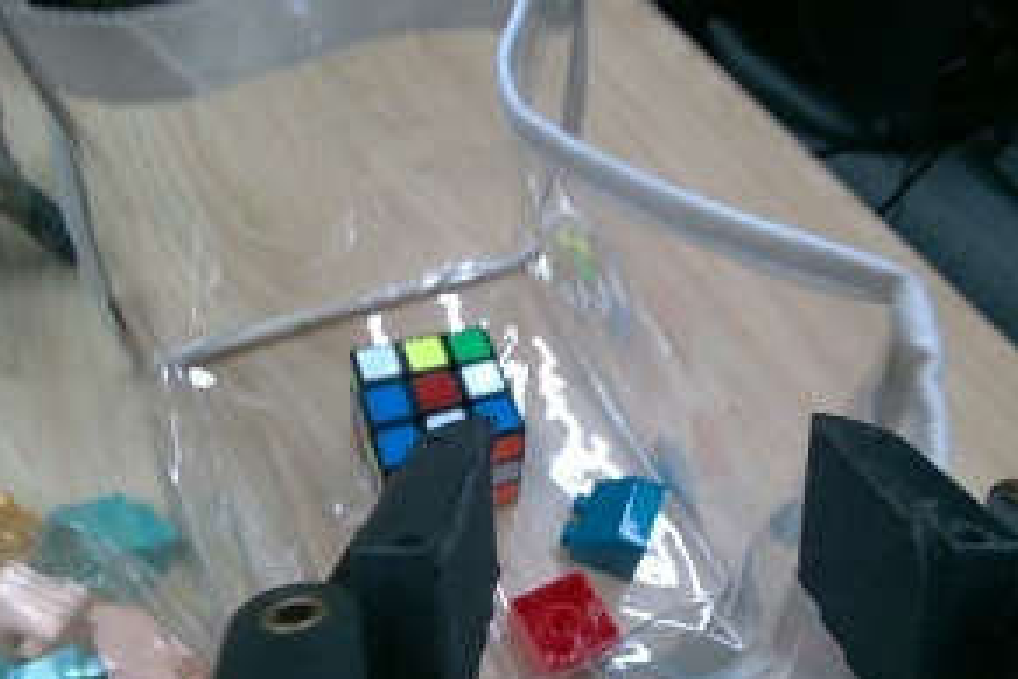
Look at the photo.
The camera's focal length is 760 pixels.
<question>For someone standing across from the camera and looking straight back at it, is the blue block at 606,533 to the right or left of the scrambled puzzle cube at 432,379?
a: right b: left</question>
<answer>b</answer>
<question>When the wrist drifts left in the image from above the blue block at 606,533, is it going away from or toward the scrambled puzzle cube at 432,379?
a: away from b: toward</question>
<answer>b</answer>
